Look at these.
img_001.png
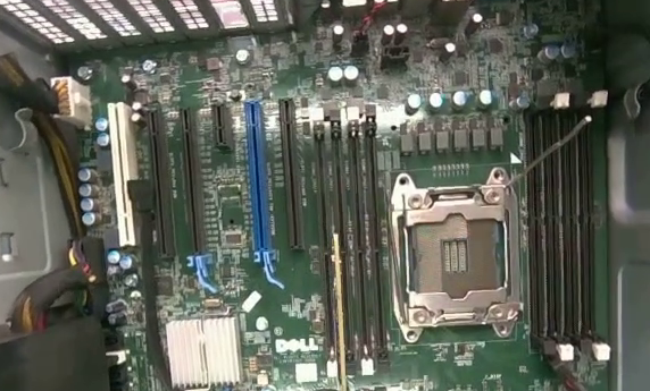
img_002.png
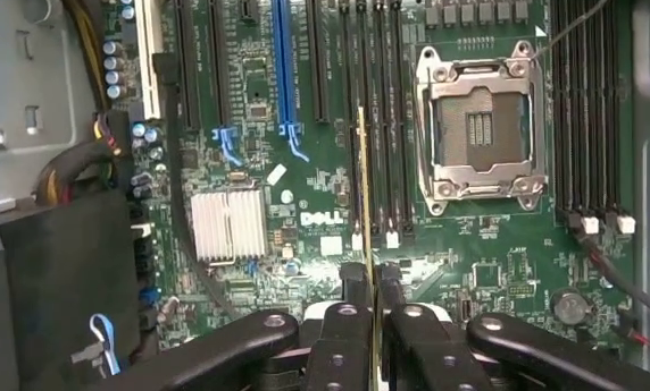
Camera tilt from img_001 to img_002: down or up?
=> down
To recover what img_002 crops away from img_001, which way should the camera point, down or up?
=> up
